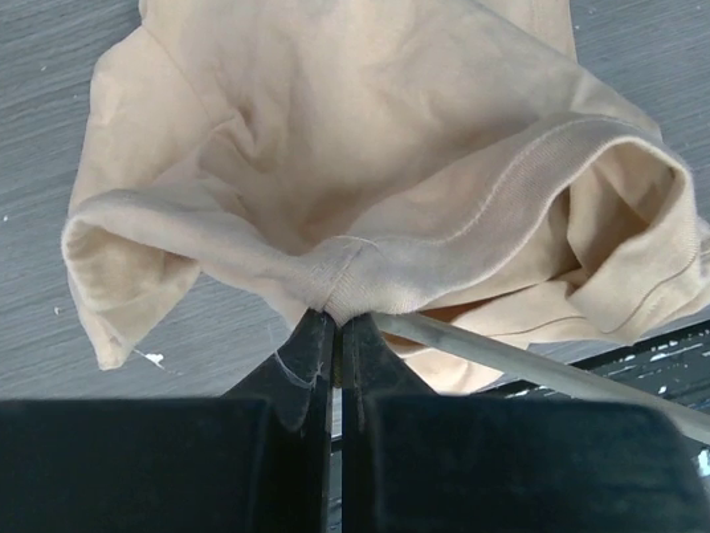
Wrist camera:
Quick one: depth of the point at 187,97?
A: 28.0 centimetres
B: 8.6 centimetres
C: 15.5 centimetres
A
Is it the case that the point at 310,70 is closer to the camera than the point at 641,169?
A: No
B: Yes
A
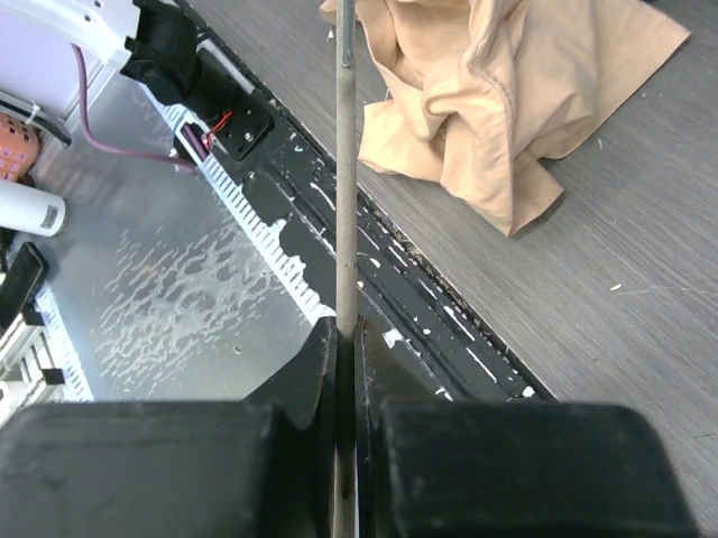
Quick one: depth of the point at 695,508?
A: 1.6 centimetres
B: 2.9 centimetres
B
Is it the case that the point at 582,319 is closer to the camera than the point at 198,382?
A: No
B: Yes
B
